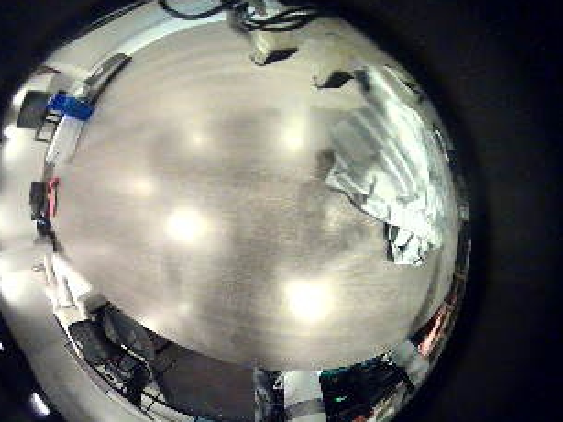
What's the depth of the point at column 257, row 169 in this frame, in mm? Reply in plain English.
The point at column 257, row 169 lies at roughly 173 mm from the camera.
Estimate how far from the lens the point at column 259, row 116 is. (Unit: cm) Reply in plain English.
The point at column 259, row 116 appears at a camera distance of 18.1 cm.
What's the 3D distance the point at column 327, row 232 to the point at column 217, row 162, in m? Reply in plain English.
Between the point at column 327, row 232 and the point at column 217, row 162, the distance is 0.167 m.
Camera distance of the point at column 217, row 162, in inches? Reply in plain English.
Measured from the camera, the point at column 217, row 162 is 6.5 in away.
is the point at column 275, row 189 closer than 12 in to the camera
yes
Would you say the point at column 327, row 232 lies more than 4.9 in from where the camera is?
yes
